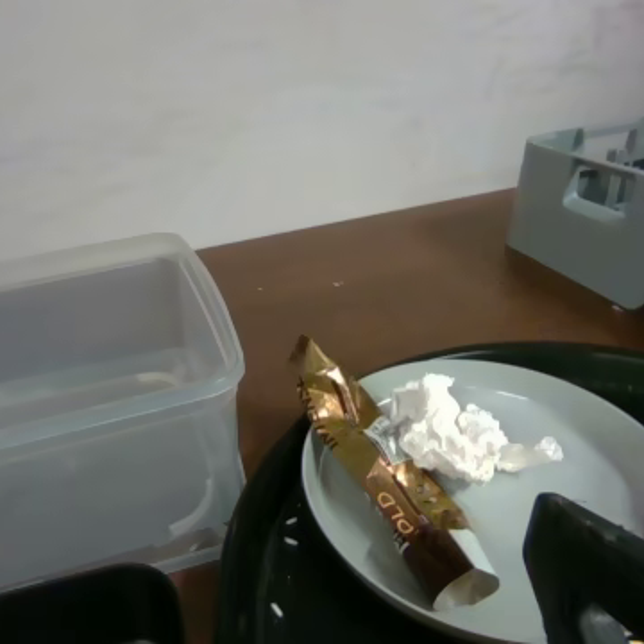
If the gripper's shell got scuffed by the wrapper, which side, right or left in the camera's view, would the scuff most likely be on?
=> right
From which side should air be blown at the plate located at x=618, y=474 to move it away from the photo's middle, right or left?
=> left
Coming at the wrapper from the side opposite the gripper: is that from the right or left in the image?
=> right
